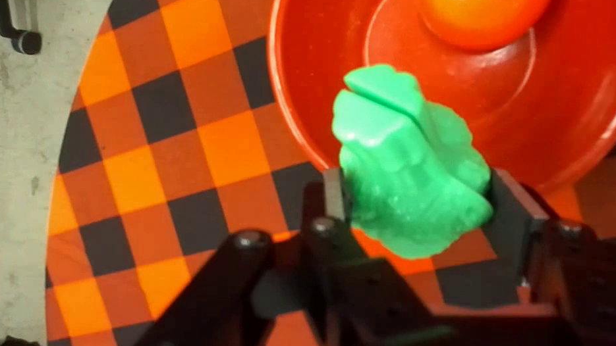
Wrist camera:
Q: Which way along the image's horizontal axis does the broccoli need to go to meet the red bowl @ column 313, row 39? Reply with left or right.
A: Left.
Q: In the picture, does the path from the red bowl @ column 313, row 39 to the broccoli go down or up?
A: Down.
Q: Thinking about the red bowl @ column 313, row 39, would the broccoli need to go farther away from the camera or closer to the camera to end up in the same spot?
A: Farther.
